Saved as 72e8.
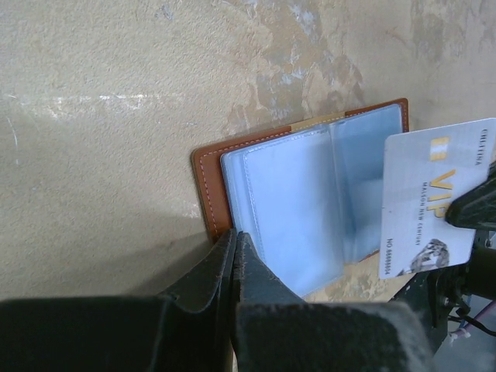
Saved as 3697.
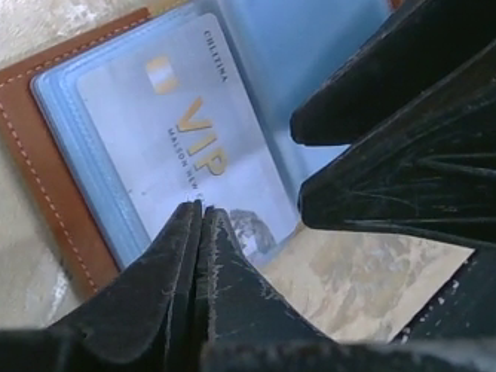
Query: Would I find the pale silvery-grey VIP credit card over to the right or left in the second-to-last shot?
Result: right
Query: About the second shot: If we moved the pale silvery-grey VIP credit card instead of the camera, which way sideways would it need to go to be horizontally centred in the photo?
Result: right
